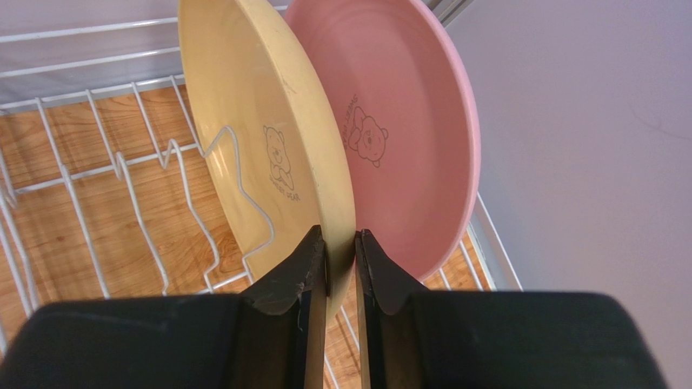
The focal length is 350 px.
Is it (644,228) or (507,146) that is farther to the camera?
(507,146)

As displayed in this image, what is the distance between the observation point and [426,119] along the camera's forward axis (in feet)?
0.596

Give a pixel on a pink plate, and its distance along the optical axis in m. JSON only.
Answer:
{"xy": [398, 138], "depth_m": 0.210}

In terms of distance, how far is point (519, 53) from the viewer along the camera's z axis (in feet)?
1.040

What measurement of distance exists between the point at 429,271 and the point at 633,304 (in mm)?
240

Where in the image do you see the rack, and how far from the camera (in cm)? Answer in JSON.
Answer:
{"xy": [81, 162], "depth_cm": 25.5}

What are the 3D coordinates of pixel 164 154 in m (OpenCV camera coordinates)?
(-0.142, -0.031, 0.278)

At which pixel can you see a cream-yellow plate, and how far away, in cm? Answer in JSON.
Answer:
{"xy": [260, 138], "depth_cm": 20.3}

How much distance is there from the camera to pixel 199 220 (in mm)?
278

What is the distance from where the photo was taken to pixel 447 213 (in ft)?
0.587

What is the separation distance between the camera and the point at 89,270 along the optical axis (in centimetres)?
24.4

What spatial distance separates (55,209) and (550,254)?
16.99 inches

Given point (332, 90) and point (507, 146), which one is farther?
point (507, 146)

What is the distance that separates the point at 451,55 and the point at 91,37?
0.227 m

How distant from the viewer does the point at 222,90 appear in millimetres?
217

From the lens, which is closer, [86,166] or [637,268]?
[86,166]

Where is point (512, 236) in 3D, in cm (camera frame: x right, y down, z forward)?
(18.8, 4.8, 38.3)

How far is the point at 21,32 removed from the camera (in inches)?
7.99

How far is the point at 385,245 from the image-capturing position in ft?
0.749

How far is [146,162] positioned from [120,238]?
0.060 m
